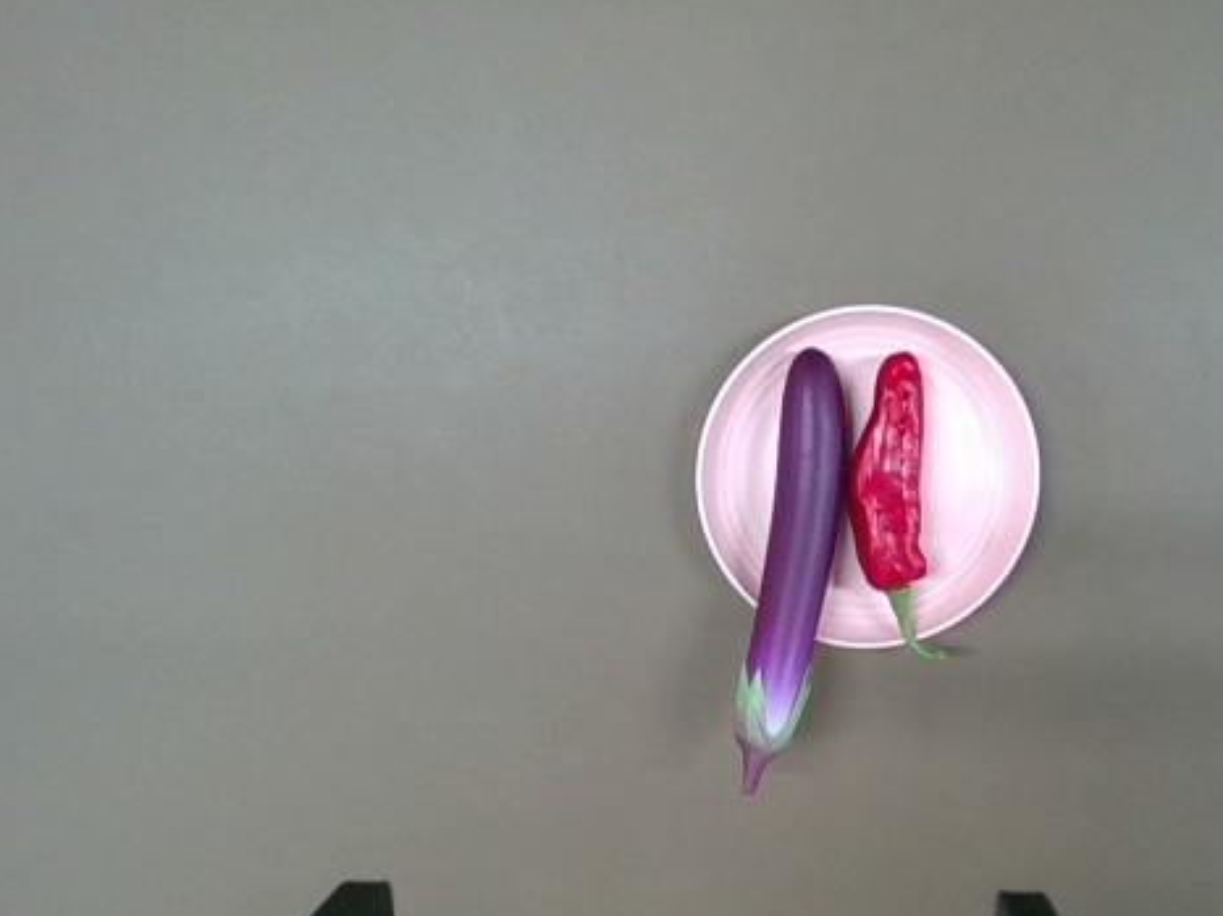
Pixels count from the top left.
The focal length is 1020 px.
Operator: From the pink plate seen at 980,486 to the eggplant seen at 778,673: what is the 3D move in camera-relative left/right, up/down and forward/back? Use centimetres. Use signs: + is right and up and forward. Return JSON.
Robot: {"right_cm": -12.1, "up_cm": -10.5, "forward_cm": -4.6}
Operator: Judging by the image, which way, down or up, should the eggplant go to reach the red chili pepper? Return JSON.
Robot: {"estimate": "up"}
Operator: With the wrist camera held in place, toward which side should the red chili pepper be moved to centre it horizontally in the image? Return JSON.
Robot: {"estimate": "left"}
